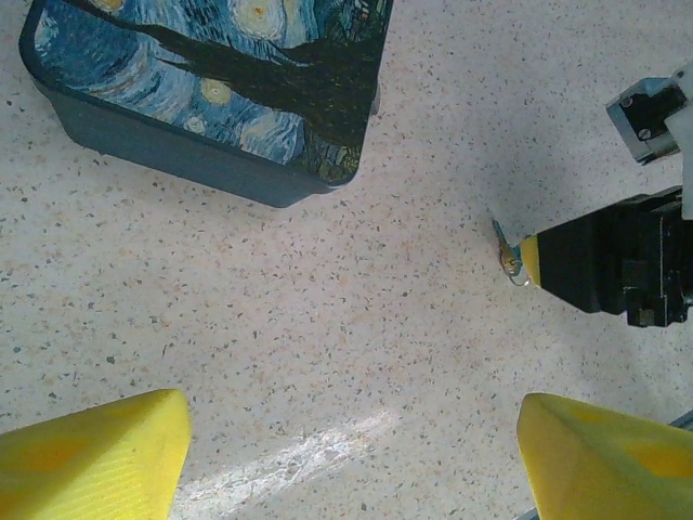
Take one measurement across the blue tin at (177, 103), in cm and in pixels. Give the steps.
Physical size ≈ 12.7 cm
Opposite edges: (52, 103), (371, 103)
Size in the image = 371 − 52 = 319 px
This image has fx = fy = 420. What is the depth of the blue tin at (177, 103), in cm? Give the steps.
Depth = focal length × physical size / size in the image = 420 × 12.7 / 319 = 16.7 cm
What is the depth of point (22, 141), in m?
0.197
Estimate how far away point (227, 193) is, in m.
0.238
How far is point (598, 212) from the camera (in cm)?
23.3
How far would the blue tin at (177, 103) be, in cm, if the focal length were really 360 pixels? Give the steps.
Depth = focal length × physical size / size in the image = 360 × 12.7 / 319 = 14.3 cm
